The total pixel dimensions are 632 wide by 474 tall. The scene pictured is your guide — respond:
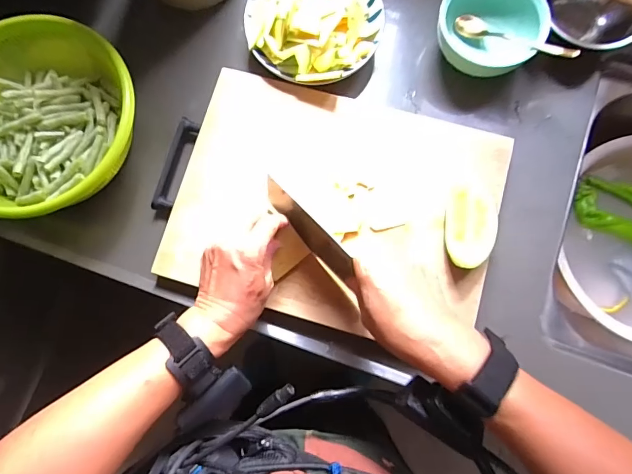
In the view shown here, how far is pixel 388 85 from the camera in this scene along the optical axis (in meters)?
0.558

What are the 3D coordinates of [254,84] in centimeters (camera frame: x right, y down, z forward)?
(-8.0, -19.6, 50.3)

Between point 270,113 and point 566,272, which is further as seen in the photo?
point 566,272

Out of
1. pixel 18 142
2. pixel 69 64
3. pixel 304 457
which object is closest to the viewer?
pixel 304 457

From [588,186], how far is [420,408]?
0.522 m

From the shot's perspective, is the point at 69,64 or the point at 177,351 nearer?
the point at 177,351

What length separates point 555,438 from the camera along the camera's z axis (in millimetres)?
271

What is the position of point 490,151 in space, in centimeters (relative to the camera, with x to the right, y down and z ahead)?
(20.5, -10.0, 47.9)

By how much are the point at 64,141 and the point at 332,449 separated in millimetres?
459

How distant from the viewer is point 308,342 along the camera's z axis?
1.527ft

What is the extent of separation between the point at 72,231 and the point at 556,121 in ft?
2.098

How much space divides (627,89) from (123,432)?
0.735 meters

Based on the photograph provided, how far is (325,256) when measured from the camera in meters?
0.462

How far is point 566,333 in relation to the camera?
1.673 ft

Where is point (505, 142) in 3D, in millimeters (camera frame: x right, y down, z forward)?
(227, -113, 489)

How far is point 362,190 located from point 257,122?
0.519ft

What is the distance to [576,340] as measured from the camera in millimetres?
509

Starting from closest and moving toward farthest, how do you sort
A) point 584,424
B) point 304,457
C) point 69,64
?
point 584,424
point 304,457
point 69,64

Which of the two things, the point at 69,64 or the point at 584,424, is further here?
the point at 69,64

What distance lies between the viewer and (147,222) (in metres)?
0.496

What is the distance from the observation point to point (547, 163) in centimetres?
50.8

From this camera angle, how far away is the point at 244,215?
472mm

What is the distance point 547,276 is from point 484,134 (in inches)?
7.50
